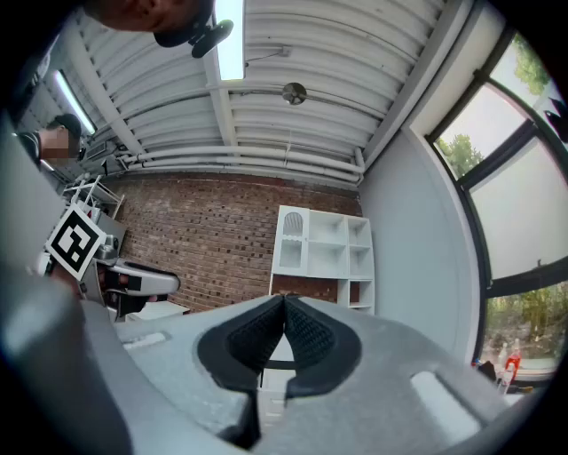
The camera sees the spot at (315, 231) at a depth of 152 centimeters.
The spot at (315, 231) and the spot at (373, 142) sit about 139 centimeters from each other.
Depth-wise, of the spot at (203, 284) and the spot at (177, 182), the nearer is the spot at (203, 284).
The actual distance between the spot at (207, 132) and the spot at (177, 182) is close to 87 centimeters.
